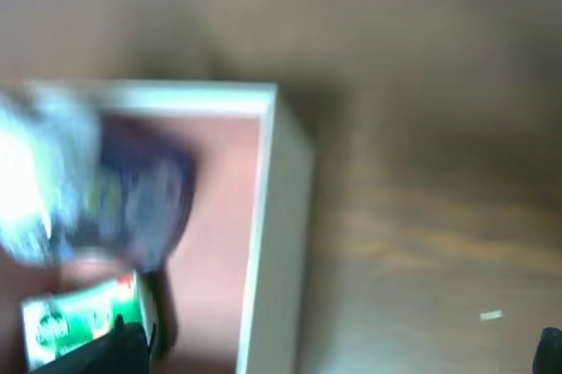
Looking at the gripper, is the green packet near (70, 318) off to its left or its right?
left
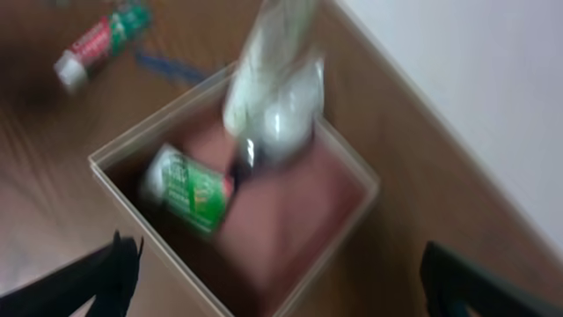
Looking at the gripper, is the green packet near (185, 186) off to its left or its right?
left
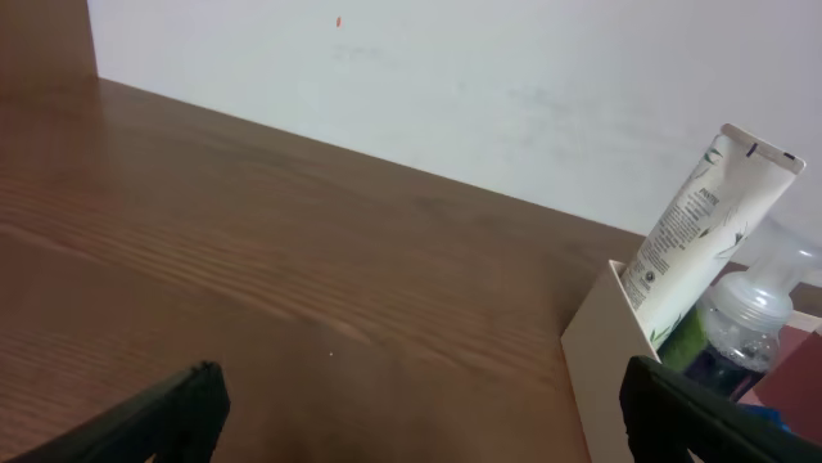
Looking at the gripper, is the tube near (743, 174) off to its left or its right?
right
